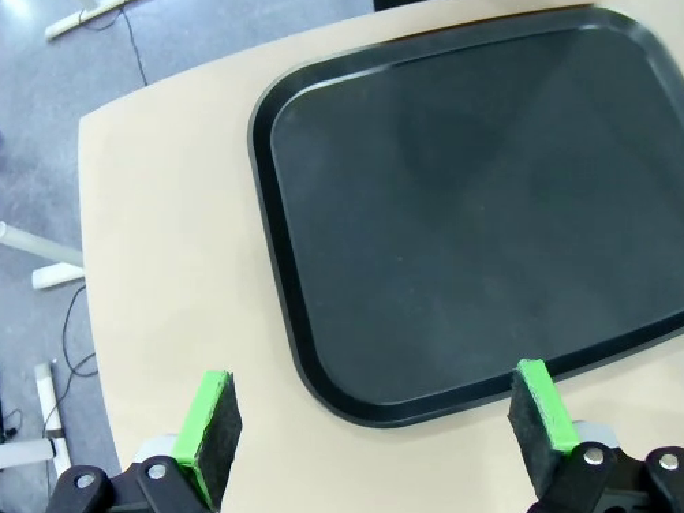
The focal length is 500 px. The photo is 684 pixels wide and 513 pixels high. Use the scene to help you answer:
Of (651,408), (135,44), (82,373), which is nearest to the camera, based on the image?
(651,408)

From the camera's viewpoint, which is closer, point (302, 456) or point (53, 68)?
point (302, 456)

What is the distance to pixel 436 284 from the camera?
32.0 centimetres

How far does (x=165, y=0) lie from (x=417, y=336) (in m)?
1.707

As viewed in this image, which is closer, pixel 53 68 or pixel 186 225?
pixel 186 225

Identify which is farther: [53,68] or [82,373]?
[53,68]

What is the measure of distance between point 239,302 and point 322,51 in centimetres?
20.7

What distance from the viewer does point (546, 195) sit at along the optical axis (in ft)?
1.055

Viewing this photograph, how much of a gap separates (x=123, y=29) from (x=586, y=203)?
175.3cm

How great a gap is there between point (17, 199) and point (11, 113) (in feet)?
1.274

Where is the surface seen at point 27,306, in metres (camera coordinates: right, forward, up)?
(-1.021, 1.377, -0.166)

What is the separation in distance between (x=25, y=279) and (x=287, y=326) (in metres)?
1.480

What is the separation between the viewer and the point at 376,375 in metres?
0.314

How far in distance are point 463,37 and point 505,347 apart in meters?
0.234

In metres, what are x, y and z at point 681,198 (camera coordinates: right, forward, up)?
(0.252, 0.305, 0.042)

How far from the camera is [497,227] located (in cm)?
32.2

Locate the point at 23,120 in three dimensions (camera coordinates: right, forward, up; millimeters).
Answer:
(-1207, 1547, 497)

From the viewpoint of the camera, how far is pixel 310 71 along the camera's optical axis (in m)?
0.357

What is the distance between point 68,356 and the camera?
4.344 ft

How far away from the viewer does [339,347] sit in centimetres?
32.1

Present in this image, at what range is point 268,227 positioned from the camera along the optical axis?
1.085 feet

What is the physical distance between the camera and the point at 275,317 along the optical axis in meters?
0.336

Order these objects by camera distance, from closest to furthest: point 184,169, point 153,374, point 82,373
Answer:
point 153,374 → point 184,169 → point 82,373
